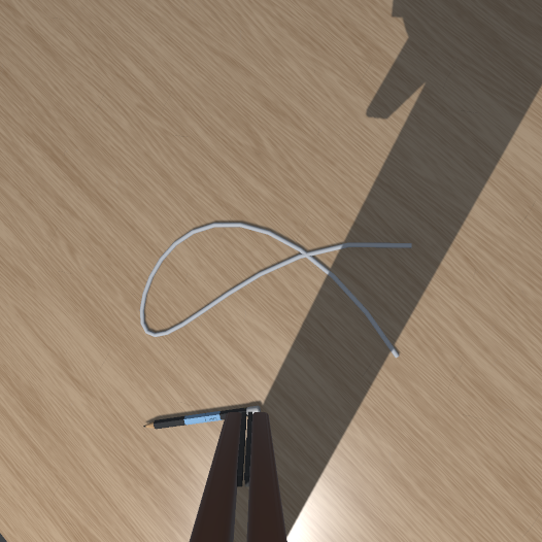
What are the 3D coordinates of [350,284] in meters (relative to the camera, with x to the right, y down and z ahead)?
(0.067, 0.012, 0.381)

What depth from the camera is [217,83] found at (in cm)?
40.3

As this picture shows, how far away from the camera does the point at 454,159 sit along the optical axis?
0.365 meters

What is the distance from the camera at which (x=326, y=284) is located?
0.385 m

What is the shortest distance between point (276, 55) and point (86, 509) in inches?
17.89

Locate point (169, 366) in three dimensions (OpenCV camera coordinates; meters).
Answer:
(-0.093, 0.087, 0.412)

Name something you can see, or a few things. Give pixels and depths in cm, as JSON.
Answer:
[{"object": "pencil", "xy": [198, 418], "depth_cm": 39.9}]

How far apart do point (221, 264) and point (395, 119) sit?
19.0cm

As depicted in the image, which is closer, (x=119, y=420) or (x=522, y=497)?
(x=522, y=497)

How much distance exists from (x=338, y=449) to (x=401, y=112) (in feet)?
0.935

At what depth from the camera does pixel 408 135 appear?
37.2cm

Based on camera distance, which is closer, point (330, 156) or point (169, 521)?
point (330, 156)

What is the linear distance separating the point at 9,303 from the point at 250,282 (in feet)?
0.809

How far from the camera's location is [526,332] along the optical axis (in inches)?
13.99

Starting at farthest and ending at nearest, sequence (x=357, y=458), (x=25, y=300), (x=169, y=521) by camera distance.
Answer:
1. (x=25, y=300)
2. (x=169, y=521)
3. (x=357, y=458)

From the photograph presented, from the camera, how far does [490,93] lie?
14.18 inches

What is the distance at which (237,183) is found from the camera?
1.311ft

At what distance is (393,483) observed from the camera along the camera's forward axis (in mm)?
375
